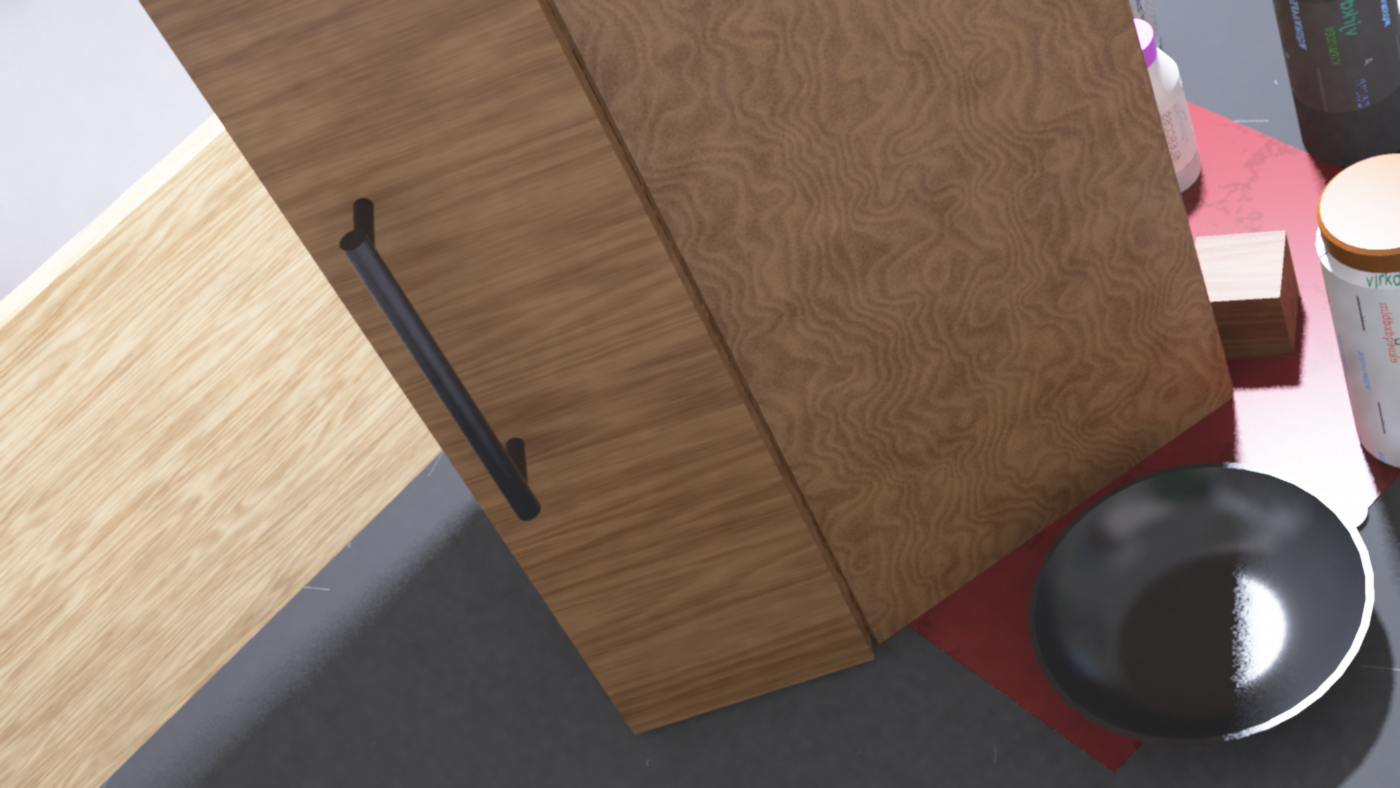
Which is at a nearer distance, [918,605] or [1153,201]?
[1153,201]

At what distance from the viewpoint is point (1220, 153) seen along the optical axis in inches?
48.47

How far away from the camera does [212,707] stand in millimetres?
1224

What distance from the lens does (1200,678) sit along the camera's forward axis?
1017mm

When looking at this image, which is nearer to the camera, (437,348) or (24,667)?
(437,348)

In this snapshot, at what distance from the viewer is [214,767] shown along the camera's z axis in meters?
1.195

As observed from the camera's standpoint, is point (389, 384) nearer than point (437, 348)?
No

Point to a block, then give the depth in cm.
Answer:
(1251, 292), 110.0 cm

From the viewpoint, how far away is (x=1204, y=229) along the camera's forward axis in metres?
1.199

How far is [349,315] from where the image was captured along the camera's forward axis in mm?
1484

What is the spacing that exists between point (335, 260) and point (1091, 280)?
13.98 inches

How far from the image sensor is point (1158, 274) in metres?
1.042

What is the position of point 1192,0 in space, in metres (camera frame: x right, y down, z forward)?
(0.290, -0.232, 1.321)

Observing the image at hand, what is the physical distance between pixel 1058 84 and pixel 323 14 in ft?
1.065

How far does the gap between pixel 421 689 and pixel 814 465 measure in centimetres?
29.2

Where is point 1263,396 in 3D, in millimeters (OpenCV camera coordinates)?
(279, 1, 1113)

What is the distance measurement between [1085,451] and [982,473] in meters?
0.061

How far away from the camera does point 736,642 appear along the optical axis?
1.065m
